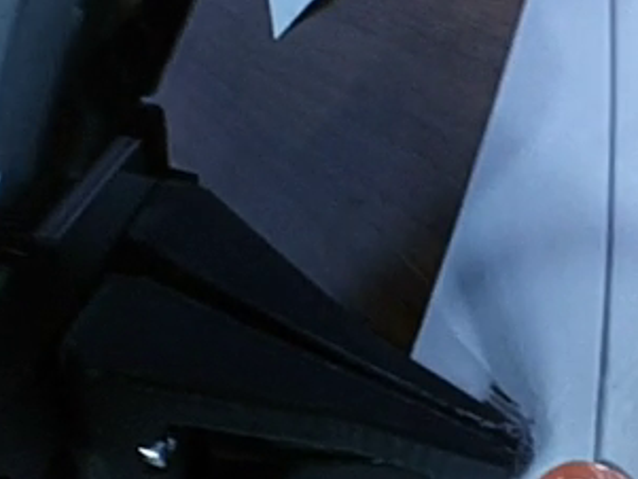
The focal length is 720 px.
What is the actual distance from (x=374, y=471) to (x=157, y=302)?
0.171ft

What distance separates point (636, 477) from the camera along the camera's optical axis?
0.361ft

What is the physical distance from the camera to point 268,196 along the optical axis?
22.1cm

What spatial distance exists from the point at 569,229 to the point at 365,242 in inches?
2.43

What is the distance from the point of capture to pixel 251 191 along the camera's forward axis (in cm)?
23.0

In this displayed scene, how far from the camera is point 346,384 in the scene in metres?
0.116

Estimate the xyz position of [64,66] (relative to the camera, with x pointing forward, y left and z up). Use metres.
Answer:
(0.075, 0.028, 0.019)

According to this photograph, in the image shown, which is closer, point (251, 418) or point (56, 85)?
point (56, 85)

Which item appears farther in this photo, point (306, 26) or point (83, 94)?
point (306, 26)

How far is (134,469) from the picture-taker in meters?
0.119

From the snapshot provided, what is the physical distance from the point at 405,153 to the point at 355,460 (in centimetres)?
7.5

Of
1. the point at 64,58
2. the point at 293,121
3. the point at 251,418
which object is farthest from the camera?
the point at 293,121

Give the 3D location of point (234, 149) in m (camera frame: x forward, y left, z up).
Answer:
(0.244, 0.029, 0.031)

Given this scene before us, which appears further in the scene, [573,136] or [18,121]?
[573,136]

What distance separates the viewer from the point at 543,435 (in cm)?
12.7

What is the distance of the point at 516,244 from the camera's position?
139 millimetres

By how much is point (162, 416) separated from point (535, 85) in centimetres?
9.5

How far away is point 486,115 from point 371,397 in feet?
0.224

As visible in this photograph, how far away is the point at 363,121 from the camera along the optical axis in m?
0.186

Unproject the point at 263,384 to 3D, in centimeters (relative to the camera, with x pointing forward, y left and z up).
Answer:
(11.0, 0.9, -2.2)

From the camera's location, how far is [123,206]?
0.413 ft

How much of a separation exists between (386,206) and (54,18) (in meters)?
0.115

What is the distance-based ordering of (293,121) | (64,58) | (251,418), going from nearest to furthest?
(64,58) → (251,418) → (293,121)
